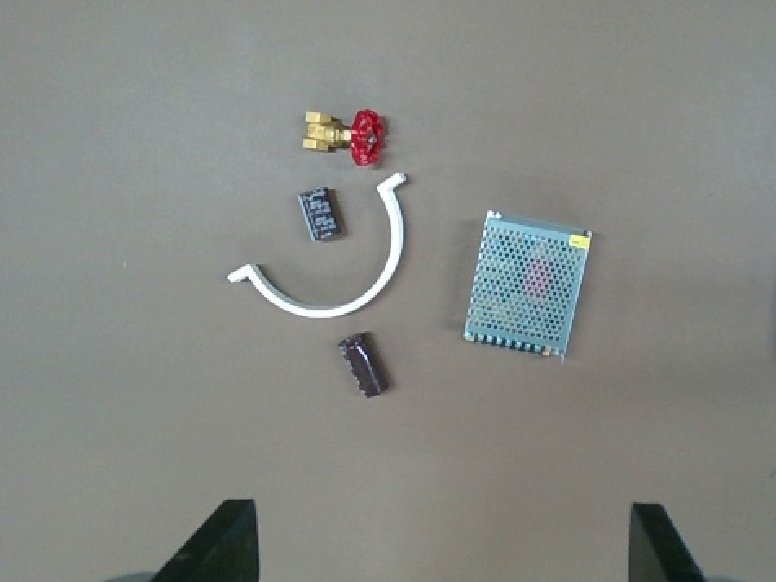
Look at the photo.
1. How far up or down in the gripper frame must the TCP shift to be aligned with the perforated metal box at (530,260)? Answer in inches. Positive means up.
2.4
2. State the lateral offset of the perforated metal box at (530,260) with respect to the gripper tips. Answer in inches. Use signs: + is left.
-2.1
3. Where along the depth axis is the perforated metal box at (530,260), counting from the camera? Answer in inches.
23.3
